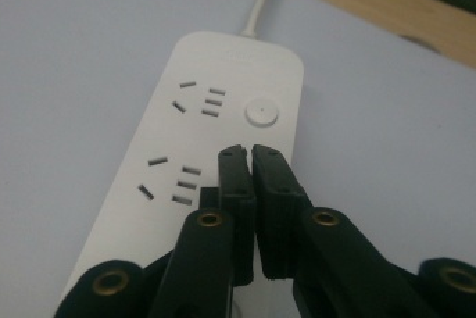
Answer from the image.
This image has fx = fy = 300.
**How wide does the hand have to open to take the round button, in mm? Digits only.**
14

